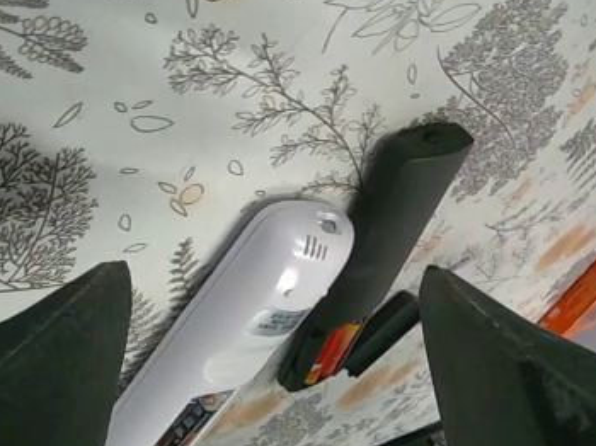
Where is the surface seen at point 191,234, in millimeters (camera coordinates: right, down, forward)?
(-31, 3, 192)

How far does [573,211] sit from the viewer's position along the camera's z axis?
422 mm

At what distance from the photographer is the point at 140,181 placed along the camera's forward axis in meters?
0.163

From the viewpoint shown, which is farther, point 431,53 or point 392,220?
point 392,220

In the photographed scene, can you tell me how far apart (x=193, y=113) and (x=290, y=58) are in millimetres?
28

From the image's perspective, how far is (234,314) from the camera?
206mm

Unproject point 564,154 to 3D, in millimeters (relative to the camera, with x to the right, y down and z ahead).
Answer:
(133, -35, 335)

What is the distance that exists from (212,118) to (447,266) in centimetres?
21.7

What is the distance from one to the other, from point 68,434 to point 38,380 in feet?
0.060

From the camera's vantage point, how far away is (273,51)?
0.159 metres

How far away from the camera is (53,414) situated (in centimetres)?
10.1

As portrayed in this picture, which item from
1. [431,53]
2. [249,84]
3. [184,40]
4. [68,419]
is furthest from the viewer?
[431,53]

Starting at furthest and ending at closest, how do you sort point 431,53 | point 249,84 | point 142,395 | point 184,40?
point 142,395 → point 431,53 → point 249,84 → point 184,40

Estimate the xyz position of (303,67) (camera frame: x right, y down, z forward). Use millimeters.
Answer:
(1, -40, 170)

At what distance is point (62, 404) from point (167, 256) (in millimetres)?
90

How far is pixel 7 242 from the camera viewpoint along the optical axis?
5.96 inches

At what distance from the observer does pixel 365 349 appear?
34.4cm

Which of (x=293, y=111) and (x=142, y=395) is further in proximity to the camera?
(x=142, y=395)

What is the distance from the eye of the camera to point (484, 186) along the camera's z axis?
0.302m

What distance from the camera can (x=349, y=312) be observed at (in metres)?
0.275

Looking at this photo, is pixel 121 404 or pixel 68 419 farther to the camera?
pixel 121 404

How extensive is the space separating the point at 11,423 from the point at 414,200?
169 millimetres
